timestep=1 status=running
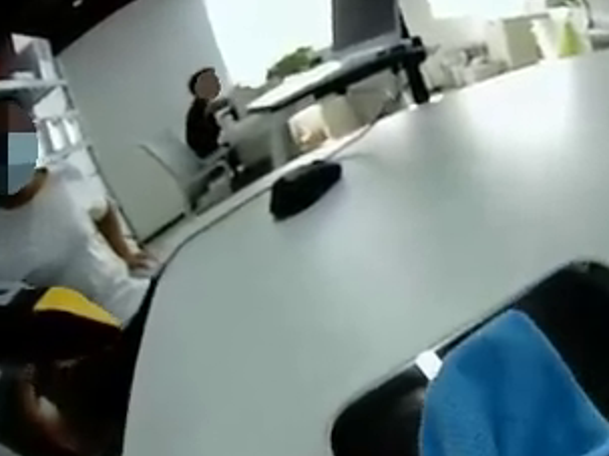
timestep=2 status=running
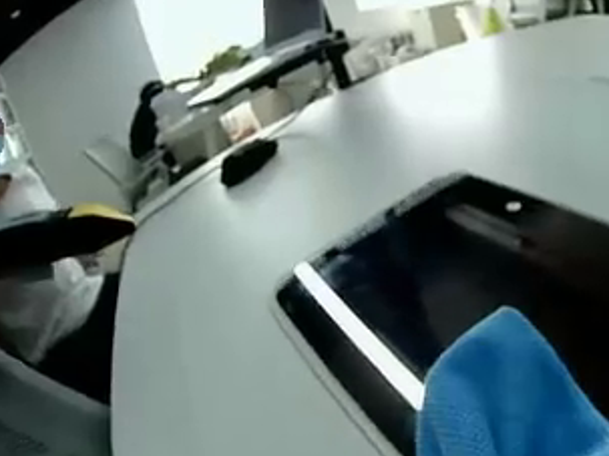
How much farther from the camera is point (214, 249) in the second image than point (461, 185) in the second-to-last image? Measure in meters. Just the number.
0.065
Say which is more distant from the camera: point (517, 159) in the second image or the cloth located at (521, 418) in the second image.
point (517, 159) in the second image
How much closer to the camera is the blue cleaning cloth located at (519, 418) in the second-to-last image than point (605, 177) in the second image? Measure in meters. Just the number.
0.122
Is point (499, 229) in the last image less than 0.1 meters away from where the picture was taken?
No
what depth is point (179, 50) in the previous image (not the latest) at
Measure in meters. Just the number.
4.181
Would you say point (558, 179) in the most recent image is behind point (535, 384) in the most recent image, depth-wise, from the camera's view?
Yes
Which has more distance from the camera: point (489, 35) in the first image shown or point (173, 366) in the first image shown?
point (489, 35) in the first image shown
